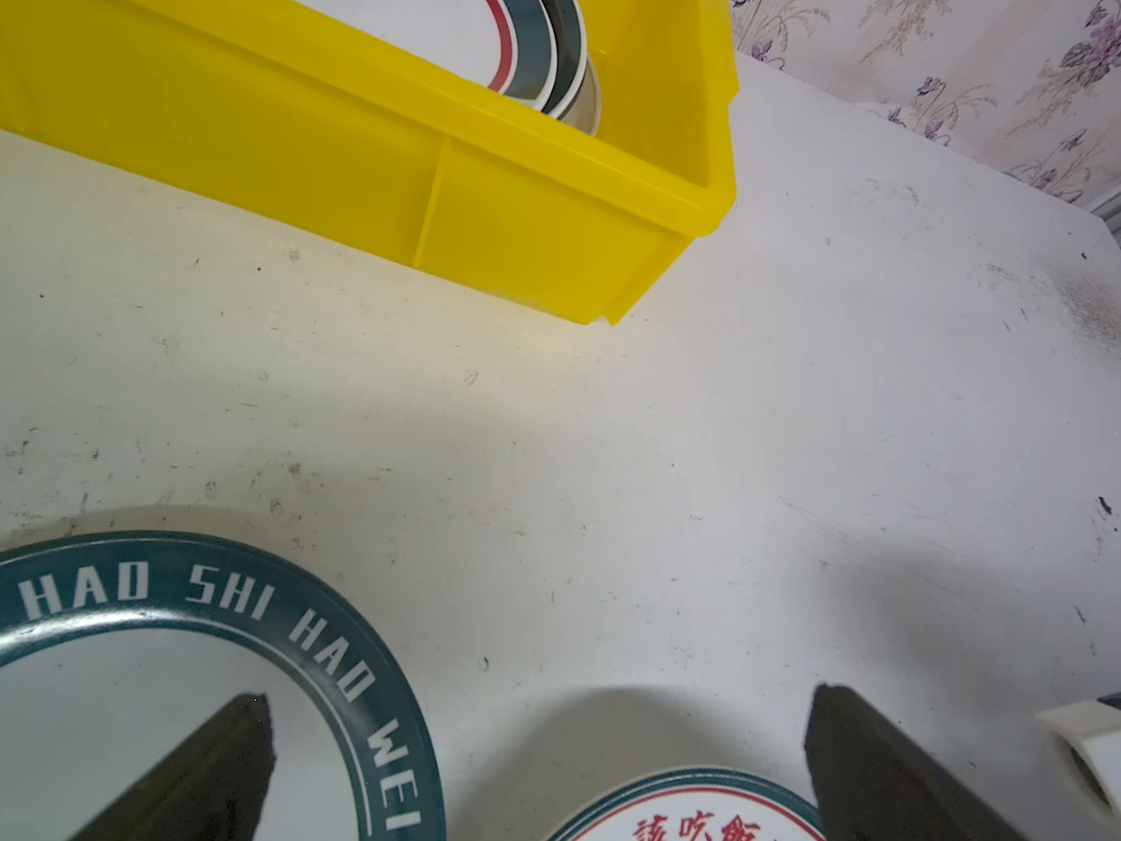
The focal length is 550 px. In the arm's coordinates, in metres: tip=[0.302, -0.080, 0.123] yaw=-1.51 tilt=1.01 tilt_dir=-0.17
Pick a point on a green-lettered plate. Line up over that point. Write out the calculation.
Green-lettered plate: at (108, 603)
Going straight down, the gripper lands at: (436, 729)
Offset right in the picture ≈ -0.098 m
Offset up in the picture ≈ 0.031 m
Picture right, in the arm's axes = (cos(yaw), sin(yaw)) = (cos(-1.51), sin(-1.51)) = (0.061, -0.998)
Picture up, in the arm's axes = (-sin(yaw), cos(yaw)) = (0.998, 0.061)
Move = offset right × picture right + offset up × picture up = -0.098 × (0.061, -0.998) + 0.031 × (0.998, 0.061) = (0.025, 0.100) m
New position = tip + move = (0.302, -0.080) + (0.025, 0.100) = (0.327, 0.020) m
Distance to move = √(0.025² + 0.100²) = 0.103 m
Lined up to begin with (within 0.02 m)? 0.103 ≥ 0.02, so no
